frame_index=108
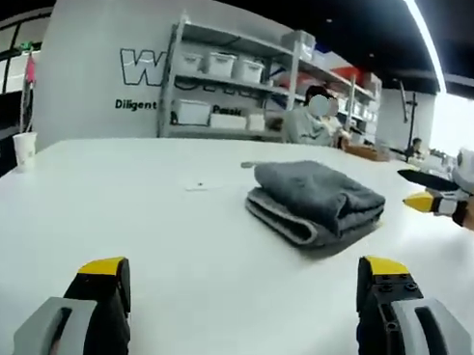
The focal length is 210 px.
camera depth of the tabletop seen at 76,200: 10 inches
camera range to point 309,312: 5 inches
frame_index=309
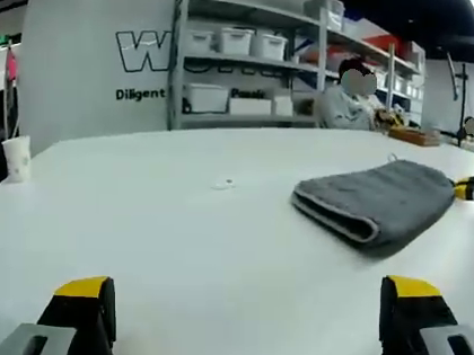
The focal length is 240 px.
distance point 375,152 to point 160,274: 30 inches
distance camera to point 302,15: 81 inches
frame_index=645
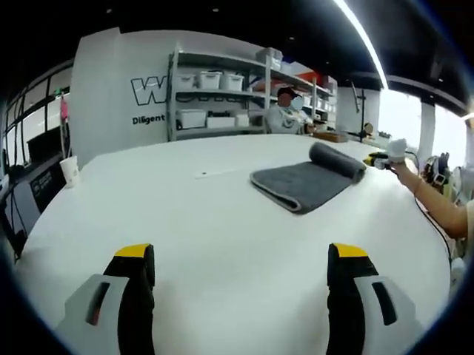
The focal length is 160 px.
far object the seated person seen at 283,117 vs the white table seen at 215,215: the seated person
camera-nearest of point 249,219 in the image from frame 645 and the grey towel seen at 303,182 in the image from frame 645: point 249,219 in the image from frame 645
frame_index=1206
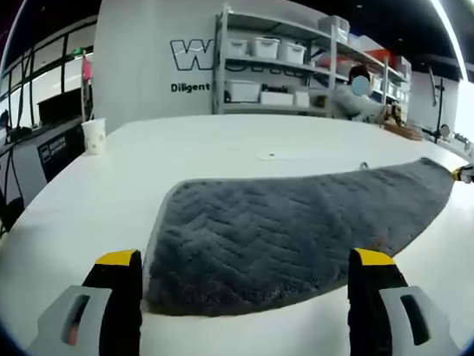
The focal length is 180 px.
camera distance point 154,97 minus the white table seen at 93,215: 76 inches
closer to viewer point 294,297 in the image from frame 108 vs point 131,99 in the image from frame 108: point 294,297 in the image from frame 108
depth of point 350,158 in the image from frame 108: 41 inches
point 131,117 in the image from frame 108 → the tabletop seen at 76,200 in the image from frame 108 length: 91 inches
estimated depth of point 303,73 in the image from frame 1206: 98 inches
